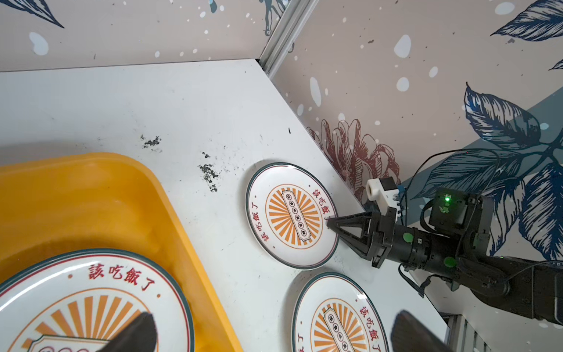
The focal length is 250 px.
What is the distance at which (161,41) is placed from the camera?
43.0cm

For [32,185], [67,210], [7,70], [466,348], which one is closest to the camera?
[32,185]

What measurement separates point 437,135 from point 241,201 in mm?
380

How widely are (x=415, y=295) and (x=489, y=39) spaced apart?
1.452 ft

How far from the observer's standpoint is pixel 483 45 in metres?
0.398

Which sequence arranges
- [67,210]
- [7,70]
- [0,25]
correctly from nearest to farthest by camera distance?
[67,210]
[0,25]
[7,70]

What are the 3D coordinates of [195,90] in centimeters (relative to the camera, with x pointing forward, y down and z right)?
(45.4, -14.7, -16.0)

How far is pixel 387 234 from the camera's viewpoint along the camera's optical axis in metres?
0.373

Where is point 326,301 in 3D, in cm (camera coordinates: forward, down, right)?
(38.3, 18.2, 6.9)

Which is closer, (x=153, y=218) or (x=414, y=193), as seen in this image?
(x=153, y=218)

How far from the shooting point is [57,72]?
33.1 cm

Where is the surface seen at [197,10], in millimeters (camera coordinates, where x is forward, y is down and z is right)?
(432, -270, -147)

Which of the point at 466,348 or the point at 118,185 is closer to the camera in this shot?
the point at 118,185

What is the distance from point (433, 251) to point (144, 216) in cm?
40.1

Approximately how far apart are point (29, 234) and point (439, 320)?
67.7 cm

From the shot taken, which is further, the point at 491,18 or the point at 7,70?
the point at 491,18

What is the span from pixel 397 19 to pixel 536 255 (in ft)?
1.495

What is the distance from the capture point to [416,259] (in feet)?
1.252

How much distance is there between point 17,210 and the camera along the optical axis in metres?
0.220

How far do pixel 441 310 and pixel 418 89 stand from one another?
479 mm

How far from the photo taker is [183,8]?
0.413 meters

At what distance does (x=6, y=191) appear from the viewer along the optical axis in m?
0.202

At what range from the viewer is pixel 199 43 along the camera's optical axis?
1.601ft
